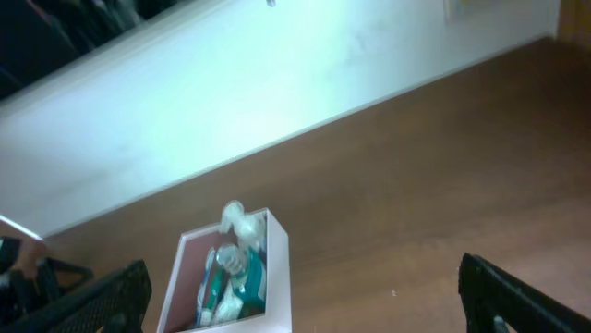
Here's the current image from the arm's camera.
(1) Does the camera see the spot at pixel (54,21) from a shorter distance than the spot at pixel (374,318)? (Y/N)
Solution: N
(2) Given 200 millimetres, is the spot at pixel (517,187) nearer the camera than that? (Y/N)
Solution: N
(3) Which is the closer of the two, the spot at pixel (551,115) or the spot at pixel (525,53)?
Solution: the spot at pixel (551,115)
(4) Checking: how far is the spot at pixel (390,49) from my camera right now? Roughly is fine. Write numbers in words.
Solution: six hundred ninety-nine millimetres
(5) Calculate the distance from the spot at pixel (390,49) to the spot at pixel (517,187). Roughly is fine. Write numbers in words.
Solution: three hundred ninety-nine millimetres
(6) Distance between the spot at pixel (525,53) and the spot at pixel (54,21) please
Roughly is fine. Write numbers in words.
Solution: one thousand fifty-six millimetres
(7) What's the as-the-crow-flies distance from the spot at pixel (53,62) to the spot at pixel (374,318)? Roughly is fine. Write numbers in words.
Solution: eight hundred fifty millimetres
